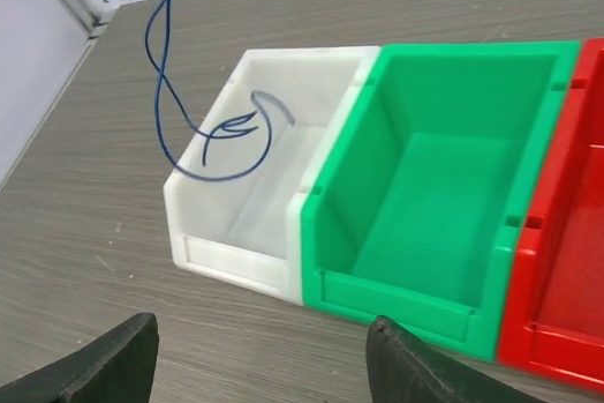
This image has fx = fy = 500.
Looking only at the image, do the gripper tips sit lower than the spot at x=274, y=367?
no

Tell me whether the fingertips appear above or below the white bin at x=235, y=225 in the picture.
below

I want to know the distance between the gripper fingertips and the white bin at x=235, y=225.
285 mm

